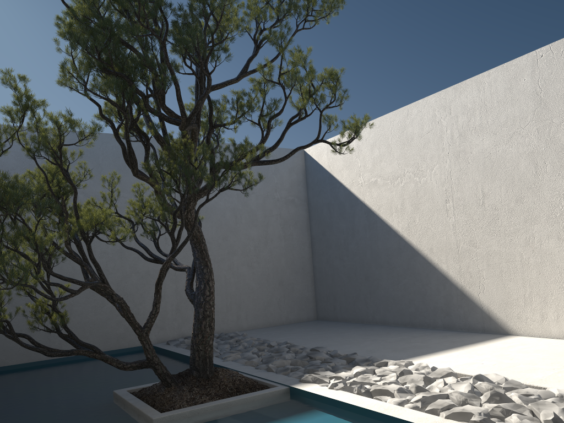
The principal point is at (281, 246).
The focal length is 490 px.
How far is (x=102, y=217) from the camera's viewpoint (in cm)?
269

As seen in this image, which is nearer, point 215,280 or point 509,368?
point 509,368

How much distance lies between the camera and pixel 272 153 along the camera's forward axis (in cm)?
758

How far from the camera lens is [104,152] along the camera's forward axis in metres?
6.22

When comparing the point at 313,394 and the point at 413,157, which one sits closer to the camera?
the point at 313,394

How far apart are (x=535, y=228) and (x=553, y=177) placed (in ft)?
1.65

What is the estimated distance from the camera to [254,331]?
6.91 m

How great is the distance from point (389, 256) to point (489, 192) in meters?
1.64

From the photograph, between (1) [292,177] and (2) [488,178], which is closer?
(2) [488,178]

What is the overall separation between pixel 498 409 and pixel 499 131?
3.38 m

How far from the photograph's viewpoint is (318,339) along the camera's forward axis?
5676mm

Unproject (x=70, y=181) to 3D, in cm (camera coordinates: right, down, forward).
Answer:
(-119, -37, 275)

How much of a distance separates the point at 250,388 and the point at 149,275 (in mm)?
3282

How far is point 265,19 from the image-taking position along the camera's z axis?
3.56m

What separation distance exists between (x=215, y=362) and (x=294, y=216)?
352 centimetres

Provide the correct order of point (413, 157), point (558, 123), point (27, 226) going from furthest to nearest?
1. point (413, 157)
2. point (558, 123)
3. point (27, 226)

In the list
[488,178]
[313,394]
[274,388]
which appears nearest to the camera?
[313,394]

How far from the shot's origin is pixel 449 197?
5.55 metres

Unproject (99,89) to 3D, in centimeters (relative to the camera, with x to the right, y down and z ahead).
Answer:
(-96, -83, 256)

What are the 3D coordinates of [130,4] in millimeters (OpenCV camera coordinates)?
(-733, -1176, 2361)

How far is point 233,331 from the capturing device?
275 inches

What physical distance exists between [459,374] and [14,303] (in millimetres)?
4783

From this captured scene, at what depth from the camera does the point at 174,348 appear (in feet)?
19.0
